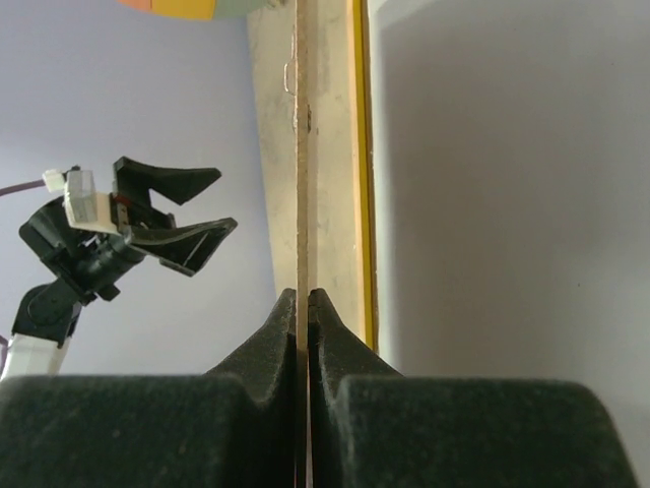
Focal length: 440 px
Input: I want to know how far the spot at (568, 202) is from the camera.
Output: Depth: 22.6 cm.
Input: What's the z-distance of the spot at (490, 170) from the camera?
Output: 27.6 cm, roughly.
Input: What distance is there between the spot at (279, 136) and the spot at (490, 170)?
Output: Roughly 49.7 cm.
Input: The spot at (484, 280) — depth?
Output: Close to 29.1 cm.
Input: How far off is the spot at (6, 116) from the spot at (568, 202)?
Output: Approximately 88.3 cm.
Input: At what distance from the camera does the spot at (238, 288) appear?
Output: It's roughly 88.0 cm from the lens.
